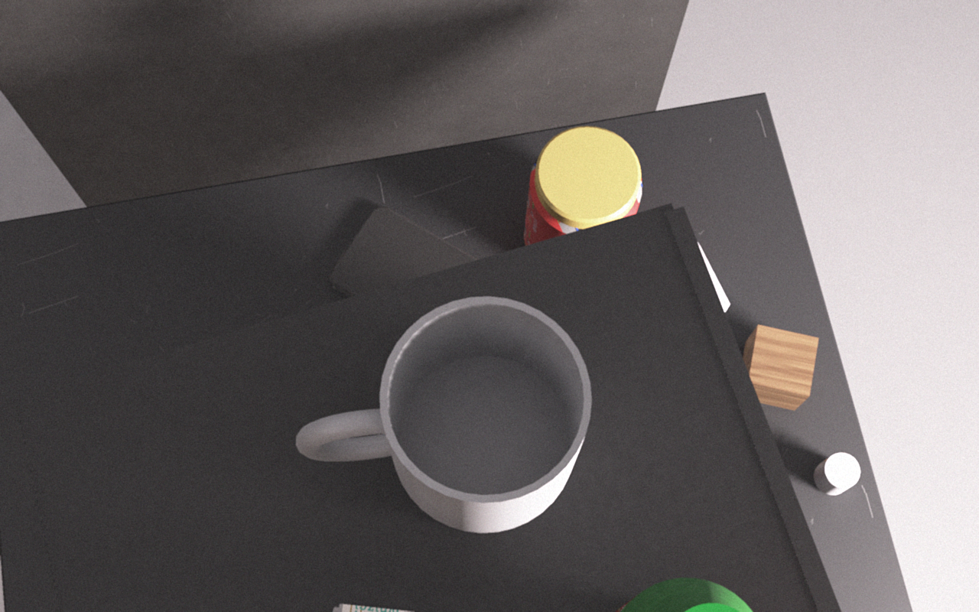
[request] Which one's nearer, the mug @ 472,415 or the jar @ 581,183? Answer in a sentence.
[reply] Pretty sure it's the mug.
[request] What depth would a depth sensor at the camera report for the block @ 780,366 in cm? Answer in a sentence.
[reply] I'd estimate 88.2 cm.
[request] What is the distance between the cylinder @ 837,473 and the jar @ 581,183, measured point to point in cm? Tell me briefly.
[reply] Approximately 26.2 cm.
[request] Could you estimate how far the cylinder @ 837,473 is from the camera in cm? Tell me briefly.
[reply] Roughly 87.3 cm.
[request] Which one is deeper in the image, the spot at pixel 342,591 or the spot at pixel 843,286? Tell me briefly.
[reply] The spot at pixel 843,286, by depth.
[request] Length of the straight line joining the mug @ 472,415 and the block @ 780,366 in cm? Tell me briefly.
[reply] Estimated: 37.1 cm.
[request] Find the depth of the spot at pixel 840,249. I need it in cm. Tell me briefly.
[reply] Somewhere near 190.1 cm.
